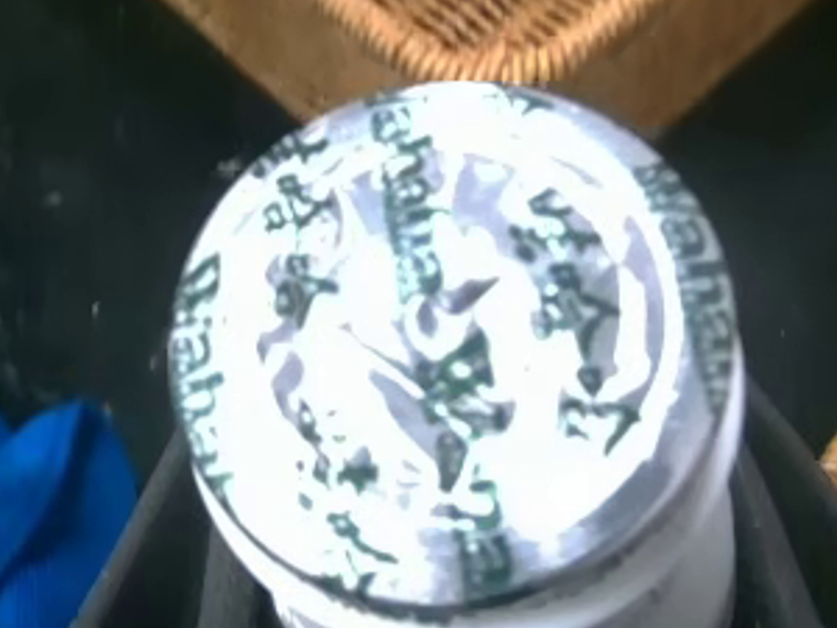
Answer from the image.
the foil cap est. width: 41 mm
viewer distance to the foil cap: 64 mm
